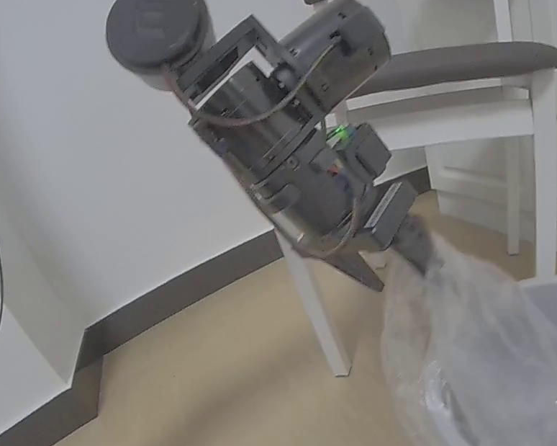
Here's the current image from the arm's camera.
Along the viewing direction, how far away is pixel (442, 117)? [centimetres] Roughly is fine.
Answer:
38
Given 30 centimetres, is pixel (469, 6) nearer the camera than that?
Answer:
no
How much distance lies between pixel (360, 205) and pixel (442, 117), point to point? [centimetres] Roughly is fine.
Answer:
20
